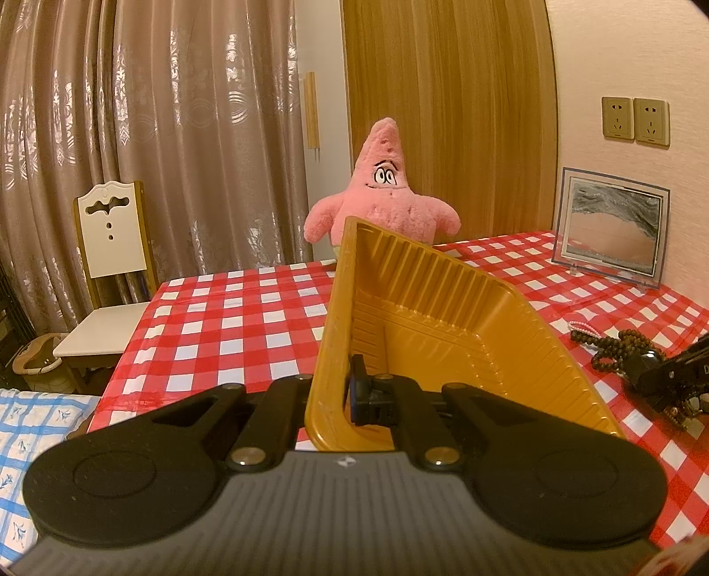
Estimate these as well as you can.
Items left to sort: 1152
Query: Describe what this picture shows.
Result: A black gripper is at a yellow-brown plastic container in front of a table with a red and white checked cloth, with a pink starfish plush, a framed picture and dark beads on it and a pale chair nearby.
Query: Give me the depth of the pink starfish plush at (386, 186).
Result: 47.7 cm
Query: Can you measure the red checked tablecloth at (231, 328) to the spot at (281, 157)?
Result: 107.4 cm
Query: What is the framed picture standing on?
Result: The table with the checked cloth
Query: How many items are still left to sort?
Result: There are 1152 items left to sort.
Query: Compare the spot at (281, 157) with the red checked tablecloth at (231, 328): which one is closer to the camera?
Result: the red checked tablecloth at (231, 328)
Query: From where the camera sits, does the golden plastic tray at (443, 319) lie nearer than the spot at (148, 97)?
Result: yes
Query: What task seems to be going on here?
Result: The gripper seems to be handling a yellow-brown plastic container.
